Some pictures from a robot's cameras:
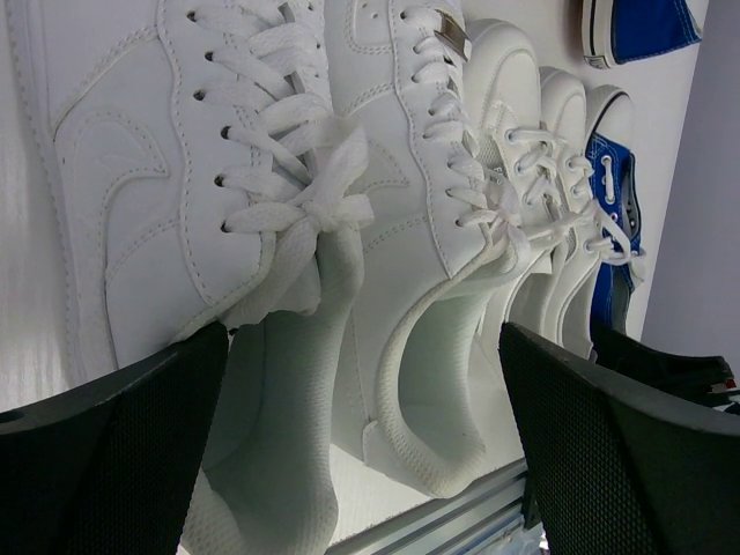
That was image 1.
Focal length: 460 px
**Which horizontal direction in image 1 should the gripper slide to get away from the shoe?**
left

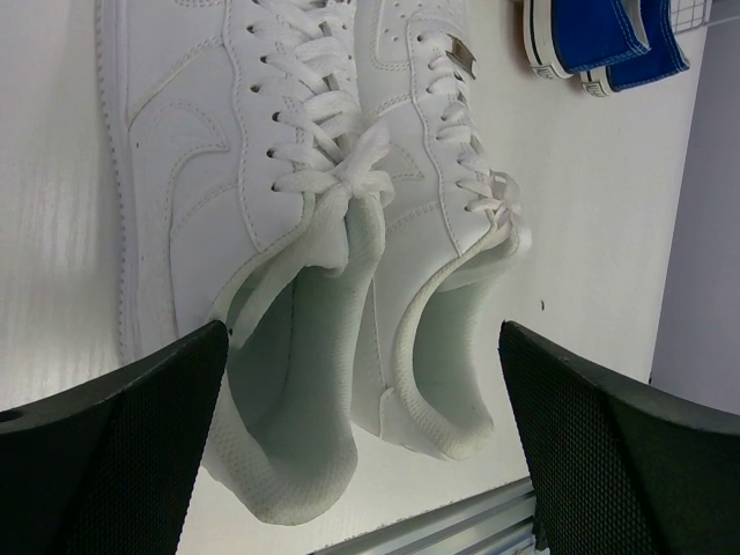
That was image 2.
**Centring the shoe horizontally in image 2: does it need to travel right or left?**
right

